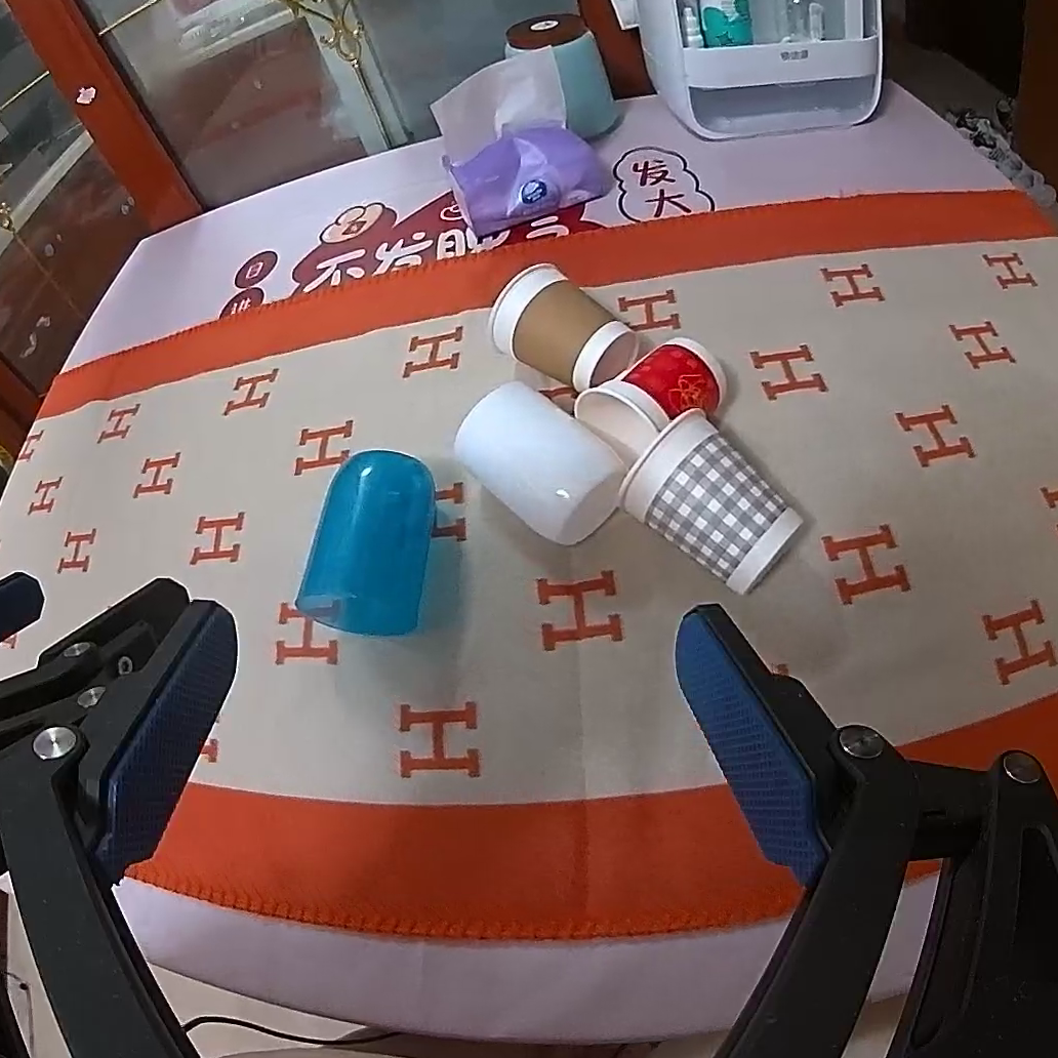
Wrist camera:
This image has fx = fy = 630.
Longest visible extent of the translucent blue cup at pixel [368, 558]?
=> 11.5 cm
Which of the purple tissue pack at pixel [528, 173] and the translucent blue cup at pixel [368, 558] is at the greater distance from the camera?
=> the purple tissue pack
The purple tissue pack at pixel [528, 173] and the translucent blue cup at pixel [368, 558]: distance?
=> 40.0 cm
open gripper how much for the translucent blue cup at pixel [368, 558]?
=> 6.9 cm
